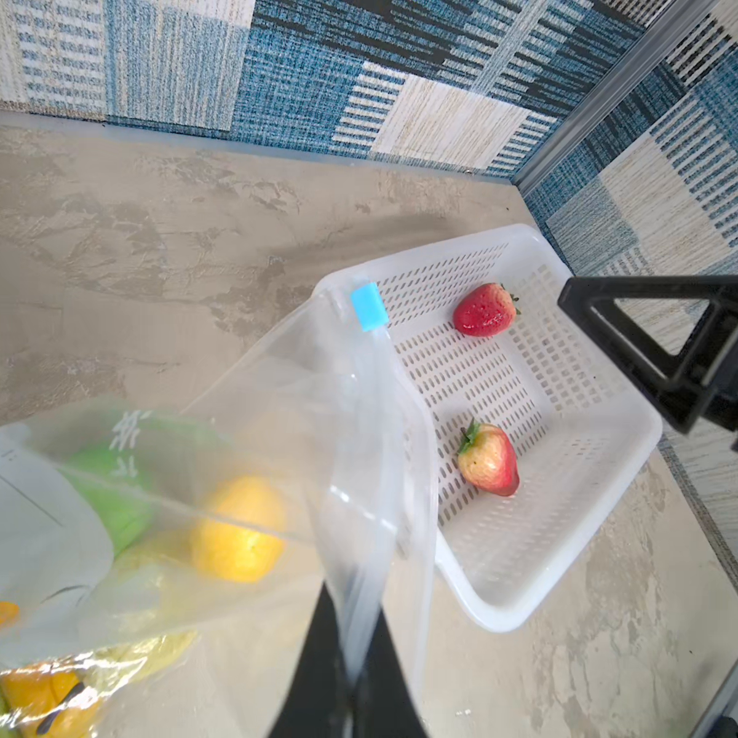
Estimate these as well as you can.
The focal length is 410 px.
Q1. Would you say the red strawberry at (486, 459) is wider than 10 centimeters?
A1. no

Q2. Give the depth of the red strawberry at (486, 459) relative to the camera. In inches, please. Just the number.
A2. 15.7

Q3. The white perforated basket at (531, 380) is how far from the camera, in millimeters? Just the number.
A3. 542

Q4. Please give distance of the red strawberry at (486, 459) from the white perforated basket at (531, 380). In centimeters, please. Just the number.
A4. 18.9

